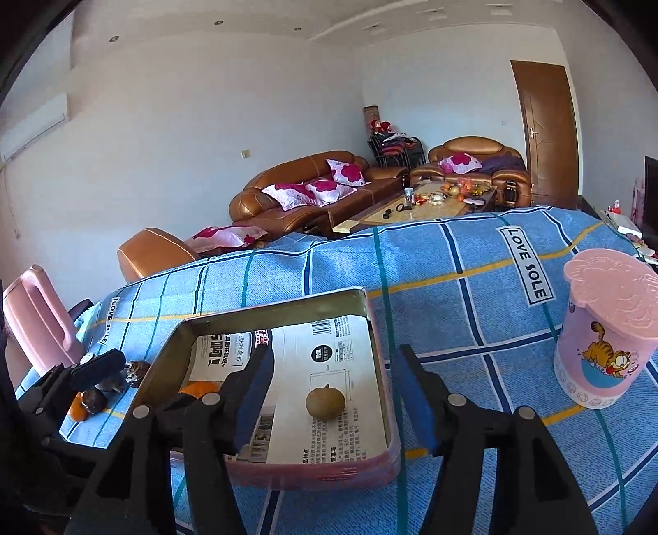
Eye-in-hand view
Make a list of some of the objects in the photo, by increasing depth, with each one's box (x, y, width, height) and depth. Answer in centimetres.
- brown round fruit: [306, 384, 39, 37], 15.5 cm
- rectangular metal tray: [129, 288, 271, 202], 20.0 cm
- brown leather armchair: [117, 228, 82, 55], 97.1 cm
- pink floral pillow: [185, 226, 83, 28], 134.5 cm
- coffee table: [333, 181, 163, 54], 153.8 cm
- brown leather sofa: [410, 136, 122, 71], 211.5 cm
- pink floral pillow: [262, 183, 57, 28], 211.6 cm
- brown leather sofa: [229, 151, 180, 88], 221.7 cm
- pink floral pillow: [306, 178, 50, 28], 232.8 cm
- pink floral pillow: [439, 153, 43, 22], 258.4 cm
- pink floral pillow: [326, 160, 40, 27], 279.8 cm

